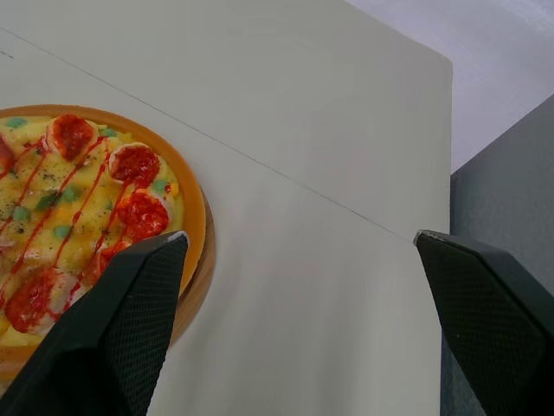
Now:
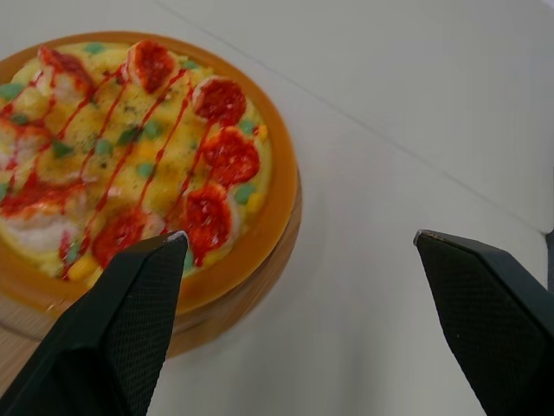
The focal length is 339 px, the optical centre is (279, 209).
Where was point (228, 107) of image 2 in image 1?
[143, 169]
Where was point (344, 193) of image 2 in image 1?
[258, 236]
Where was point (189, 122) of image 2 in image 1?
[105, 185]
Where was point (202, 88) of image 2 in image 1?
[116, 155]
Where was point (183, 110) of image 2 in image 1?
[101, 174]
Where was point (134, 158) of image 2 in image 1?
[51, 221]
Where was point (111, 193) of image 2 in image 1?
[27, 256]
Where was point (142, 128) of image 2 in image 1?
[60, 193]
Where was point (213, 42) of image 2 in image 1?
[138, 105]
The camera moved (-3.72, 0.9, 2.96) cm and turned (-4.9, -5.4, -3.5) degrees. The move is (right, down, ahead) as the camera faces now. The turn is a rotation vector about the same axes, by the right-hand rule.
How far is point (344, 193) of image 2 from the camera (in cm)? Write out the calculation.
Same point in image 1: (258, 236)
Lens distortion: small
With the camera's turn undone = (258, 236) rotated by (4.9, 5.4, 3.5) degrees = (289, 207)
Disparity in x = 289 - 344 = -55 px
Pixels from centre = 289 - 279 = 10 px
Depth = (focal length × move right - pixels from centre × move ahead) / disparity = (339 × (-3.72) - 10 × 2.96) / (-55) = (-1261.08 - 29.6) / (-55) = -1290.68 / (-55) = 23.5 cm
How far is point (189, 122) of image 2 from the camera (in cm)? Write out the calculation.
Same point in image 1: (105, 185)
Lens distortion: small
With the camera's turn undone = (105, 185) rotated by (4.9, 5.4, 3.5) degrees = (145, 148)
Disparity in x = 145 - 189 = -44 px
Pixels from centre = 145 - 279 = -134 px
Depth = (focal length × move right - pixels from centre × move ahead) / disparity = (339 × (-3.72) - (-134) × 2.96) / (-44) = (-1261.08 - (-396.64)) / (-44) = -864.44 / (-44) = 19.6 cm
